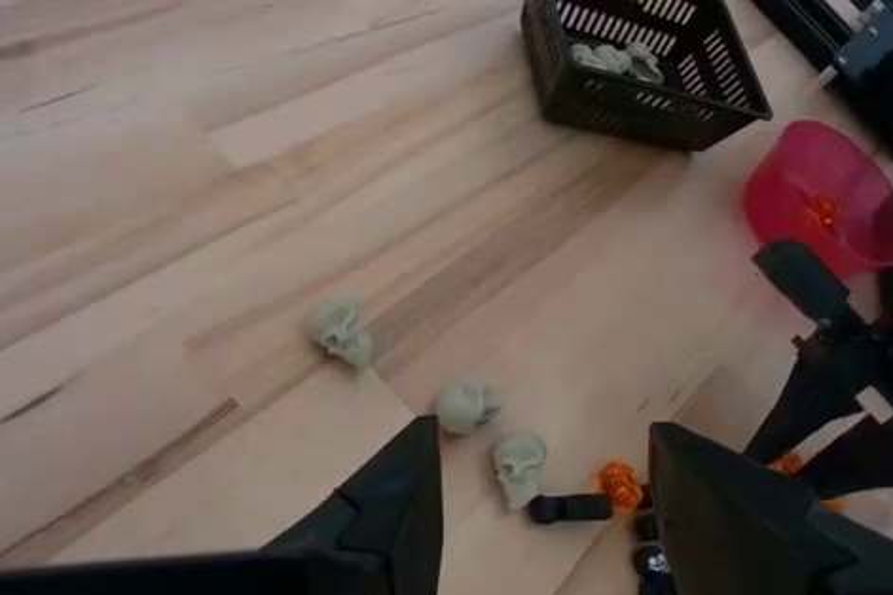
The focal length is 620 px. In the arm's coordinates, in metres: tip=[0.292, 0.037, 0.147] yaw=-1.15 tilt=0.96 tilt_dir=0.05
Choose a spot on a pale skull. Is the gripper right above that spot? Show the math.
Pale skull: pixel (522, 451)
Going straight down, the gripper lands at: (363, 582)
Gap right in the image ≈ 0.056 m
Gap up in the image ≈ 0.054 m
Image right, in the arm's axes = (cos(yaw), sin(yaw)) = (cos(-1.15), sin(-1.15)) = (0.408, -0.913)
Image up, in the arm's axes = (-sin(yaw), cos(yaw)) = (0.913, 0.408)
Move = gap right * image right + gap up * image up = 0.056 * (0.408, -0.913) + 0.054 * (0.913, 0.408) = (0.072, -0.029) m
Target = tip + move = (0.292, 0.037) + (0.072, -0.029) = (0.364, 0.008) m
Distance to move = sqrt(0.072^2 + (-0.029)^2) = 0.078 m
Lined up (within 0.02 m)? 0.078 >= 0.02, so no
